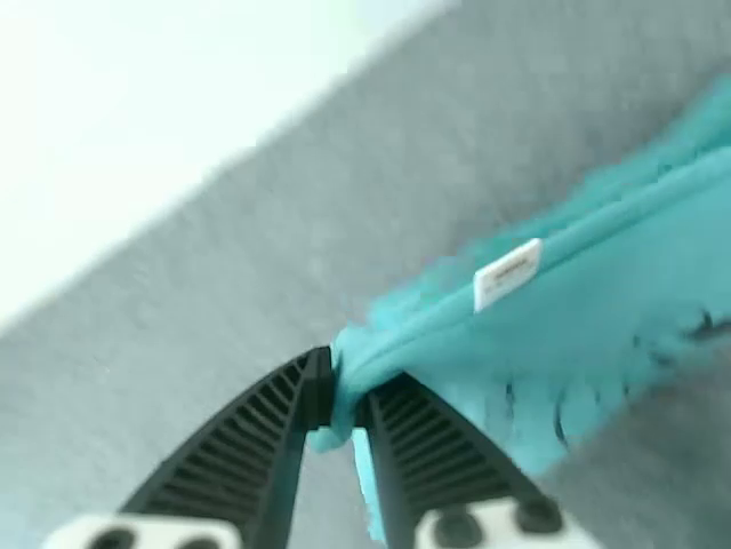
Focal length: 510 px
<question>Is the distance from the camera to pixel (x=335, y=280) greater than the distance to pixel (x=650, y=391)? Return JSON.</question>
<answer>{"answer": true}</answer>
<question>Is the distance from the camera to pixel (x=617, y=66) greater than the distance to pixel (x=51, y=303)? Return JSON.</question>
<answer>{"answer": false}</answer>
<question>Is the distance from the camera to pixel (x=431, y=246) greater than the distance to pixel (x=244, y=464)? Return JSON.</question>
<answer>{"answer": true}</answer>
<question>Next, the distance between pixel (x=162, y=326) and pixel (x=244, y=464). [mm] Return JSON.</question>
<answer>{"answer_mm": 401}</answer>
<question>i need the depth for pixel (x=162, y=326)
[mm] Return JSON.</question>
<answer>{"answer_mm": 460}</answer>
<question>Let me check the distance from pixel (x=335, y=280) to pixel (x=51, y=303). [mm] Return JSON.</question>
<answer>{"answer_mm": 318}</answer>
